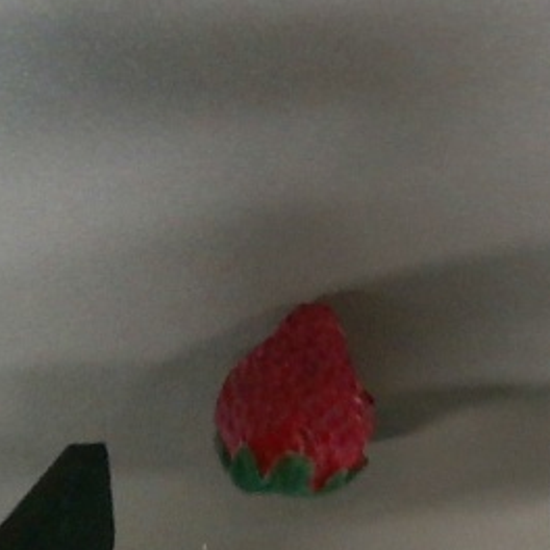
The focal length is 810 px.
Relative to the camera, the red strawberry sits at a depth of 159mm.
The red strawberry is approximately 30mm in width.
